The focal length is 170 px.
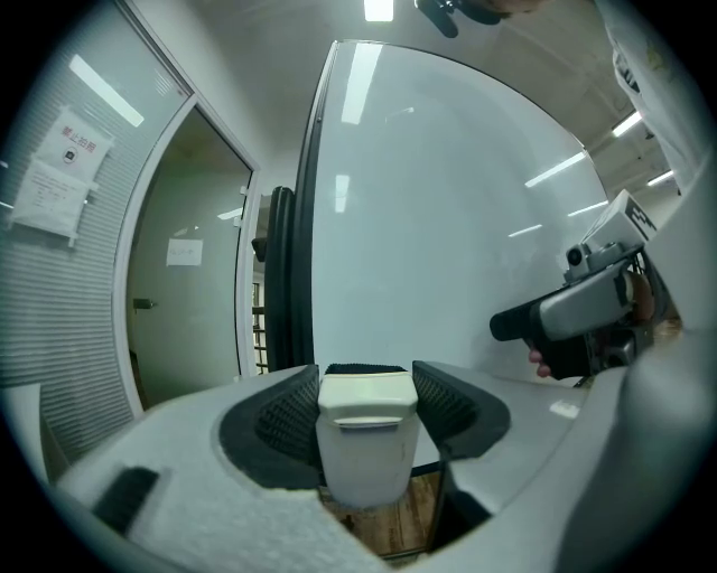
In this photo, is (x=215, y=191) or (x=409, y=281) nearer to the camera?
(x=409, y=281)

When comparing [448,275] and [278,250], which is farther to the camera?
[448,275]

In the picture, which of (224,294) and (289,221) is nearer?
(289,221)

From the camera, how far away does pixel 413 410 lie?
6.9 centimetres

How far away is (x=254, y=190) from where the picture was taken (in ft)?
4.24

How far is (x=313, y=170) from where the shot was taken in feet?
0.49

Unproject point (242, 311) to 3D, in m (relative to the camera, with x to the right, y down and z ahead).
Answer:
(-0.992, 0.219, 1.242)

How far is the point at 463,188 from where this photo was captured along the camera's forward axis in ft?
0.54

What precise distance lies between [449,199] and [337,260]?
0.14 m

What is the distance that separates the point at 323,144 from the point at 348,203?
84mm

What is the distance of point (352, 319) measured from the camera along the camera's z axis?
0.15 meters

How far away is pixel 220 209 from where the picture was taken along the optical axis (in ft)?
3.42

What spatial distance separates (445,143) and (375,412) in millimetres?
285

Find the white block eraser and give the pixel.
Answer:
(364, 438)

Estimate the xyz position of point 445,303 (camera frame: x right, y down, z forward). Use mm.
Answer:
(82, 18, 155)

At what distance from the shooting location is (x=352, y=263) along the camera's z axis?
149 millimetres

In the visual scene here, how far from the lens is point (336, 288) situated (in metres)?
0.15

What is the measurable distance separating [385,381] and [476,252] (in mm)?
163
